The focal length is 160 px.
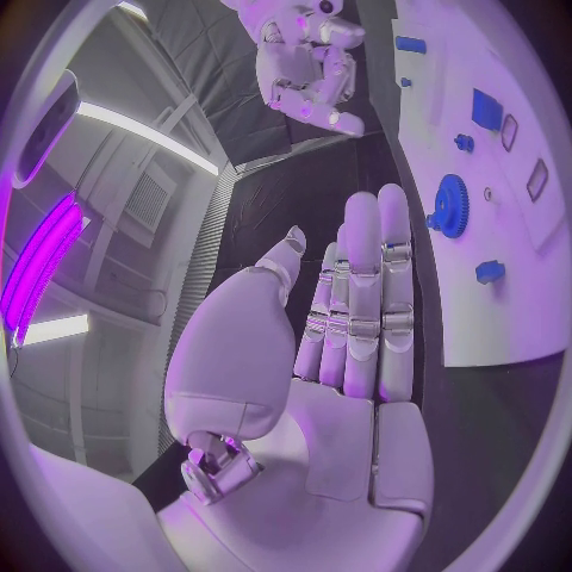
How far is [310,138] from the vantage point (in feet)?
3.561

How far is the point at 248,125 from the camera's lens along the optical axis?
100.6cm

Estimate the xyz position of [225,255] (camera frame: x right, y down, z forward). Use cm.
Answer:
(-48.4, -21.2, 118.8)

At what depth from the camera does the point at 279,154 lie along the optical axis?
1183 millimetres

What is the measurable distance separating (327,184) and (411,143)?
2.478ft

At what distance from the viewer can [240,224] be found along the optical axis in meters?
1.203

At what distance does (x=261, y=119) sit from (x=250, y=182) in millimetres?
454

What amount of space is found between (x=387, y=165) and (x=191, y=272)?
1786 millimetres

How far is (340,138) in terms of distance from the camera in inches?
37.83

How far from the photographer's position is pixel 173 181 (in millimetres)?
1643

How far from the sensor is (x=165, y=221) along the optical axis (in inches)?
62.13

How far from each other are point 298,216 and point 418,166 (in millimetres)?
780

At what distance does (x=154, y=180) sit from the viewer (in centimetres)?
137.2

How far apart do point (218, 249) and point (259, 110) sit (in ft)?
3.192

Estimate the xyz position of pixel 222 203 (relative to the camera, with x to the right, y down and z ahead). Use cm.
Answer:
(-69.8, -73.4, 153.4)

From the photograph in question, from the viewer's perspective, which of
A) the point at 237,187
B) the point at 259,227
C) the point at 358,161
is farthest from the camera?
the point at 237,187

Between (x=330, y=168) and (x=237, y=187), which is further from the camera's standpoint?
(x=237, y=187)

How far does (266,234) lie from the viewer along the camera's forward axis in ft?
3.376

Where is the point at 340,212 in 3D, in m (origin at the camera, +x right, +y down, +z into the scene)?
(0.279, -0.330, 0.800)

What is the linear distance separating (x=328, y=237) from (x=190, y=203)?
1905 millimetres

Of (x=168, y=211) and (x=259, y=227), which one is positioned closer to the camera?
(x=259, y=227)

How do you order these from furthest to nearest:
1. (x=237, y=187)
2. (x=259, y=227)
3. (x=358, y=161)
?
(x=237, y=187) > (x=259, y=227) > (x=358, y=161)

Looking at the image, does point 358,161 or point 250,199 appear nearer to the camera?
point 358,161
